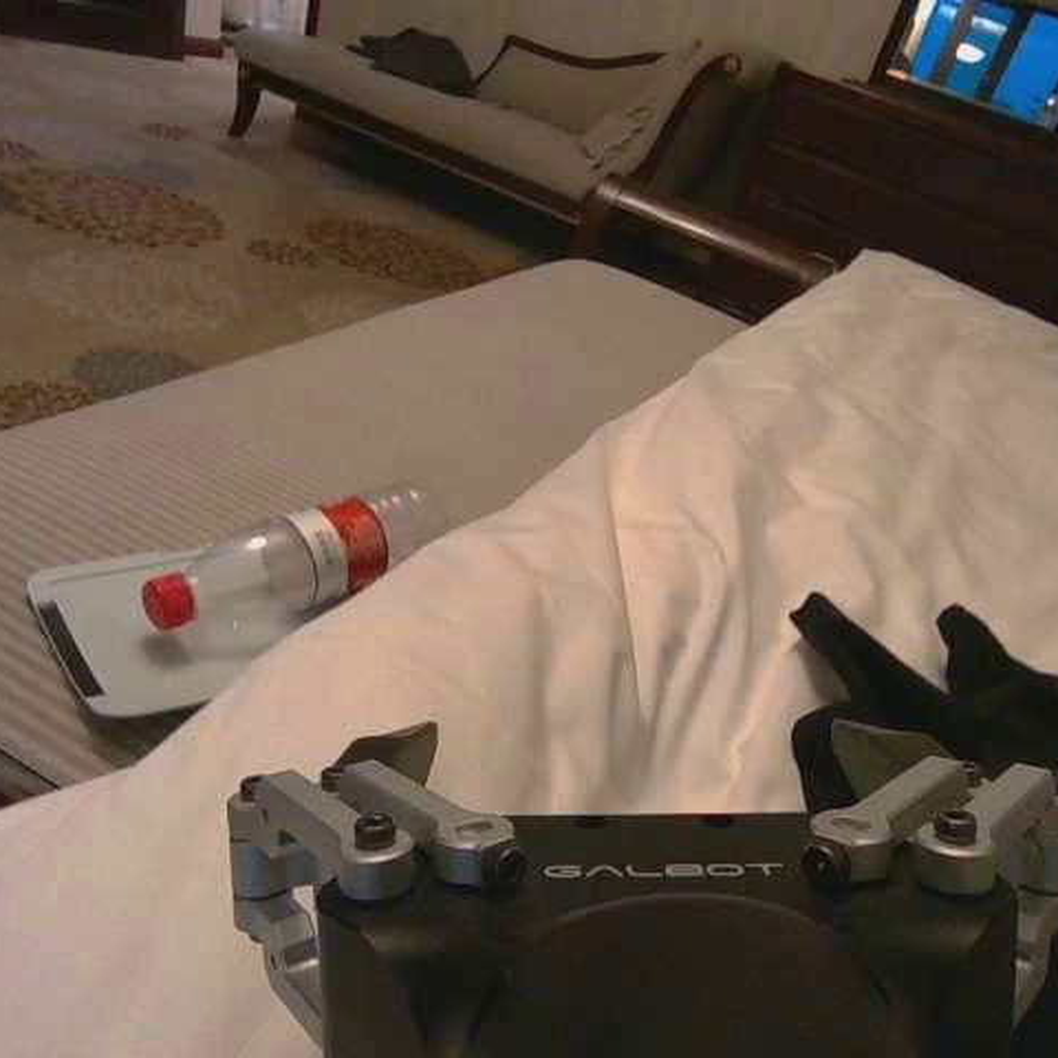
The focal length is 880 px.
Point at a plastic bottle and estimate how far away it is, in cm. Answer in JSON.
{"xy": [305, 560], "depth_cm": 55.9}
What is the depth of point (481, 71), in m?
3.35
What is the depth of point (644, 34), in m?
3.12
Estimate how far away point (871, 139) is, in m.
2.61
